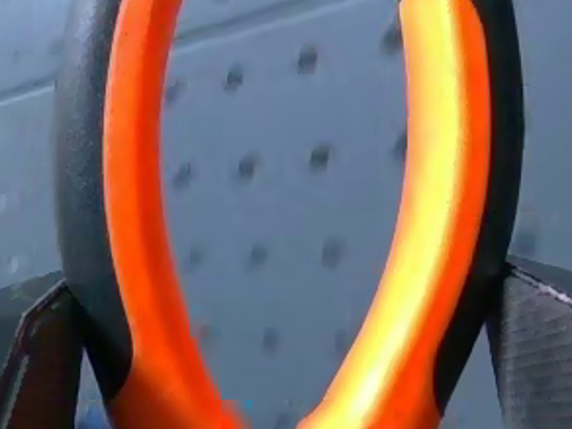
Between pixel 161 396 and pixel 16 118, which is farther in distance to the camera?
pixel 16 118

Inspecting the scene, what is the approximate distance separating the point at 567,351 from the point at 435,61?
3.5cm

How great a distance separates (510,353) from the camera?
3.58 inches

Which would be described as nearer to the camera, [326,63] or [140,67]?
[140,67]

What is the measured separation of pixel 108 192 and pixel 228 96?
0.129 m

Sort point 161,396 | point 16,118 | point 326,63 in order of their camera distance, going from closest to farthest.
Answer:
point 161,396 < point 326,63 < point 16,118

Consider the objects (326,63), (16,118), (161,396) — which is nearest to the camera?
(161,396)

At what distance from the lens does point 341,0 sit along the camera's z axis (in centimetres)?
18.5

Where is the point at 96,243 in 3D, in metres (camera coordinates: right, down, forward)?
(-0.020, 0.003, 0.082)

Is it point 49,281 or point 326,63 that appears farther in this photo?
point 326,63

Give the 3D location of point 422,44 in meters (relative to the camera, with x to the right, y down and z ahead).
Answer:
(0.016, -0.020, 0.092)

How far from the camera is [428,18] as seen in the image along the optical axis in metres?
0.091

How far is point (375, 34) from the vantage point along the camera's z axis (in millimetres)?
181

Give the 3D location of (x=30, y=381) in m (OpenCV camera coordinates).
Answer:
(-0.024, 0.016, 0.071)

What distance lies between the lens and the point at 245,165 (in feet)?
0.686

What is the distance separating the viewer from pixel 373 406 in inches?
3.28

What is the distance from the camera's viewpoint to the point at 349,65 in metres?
0.186

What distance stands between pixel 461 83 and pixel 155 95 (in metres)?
0.034

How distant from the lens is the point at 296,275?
0.202 m

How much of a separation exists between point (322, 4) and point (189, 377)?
0.126 metres

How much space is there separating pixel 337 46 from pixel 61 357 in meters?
0.125

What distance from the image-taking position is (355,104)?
18.6cm
